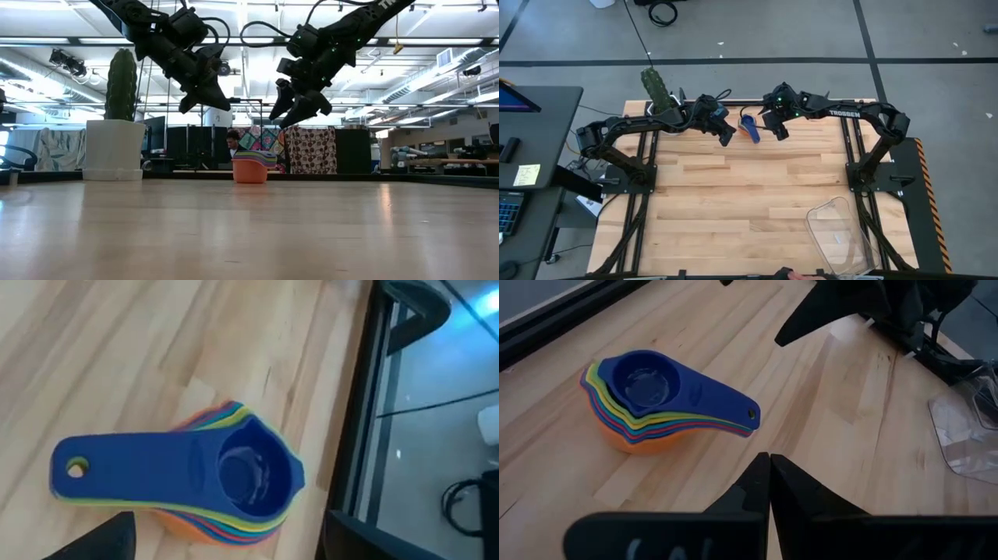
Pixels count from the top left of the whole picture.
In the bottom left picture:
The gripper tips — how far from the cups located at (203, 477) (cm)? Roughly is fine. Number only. 7
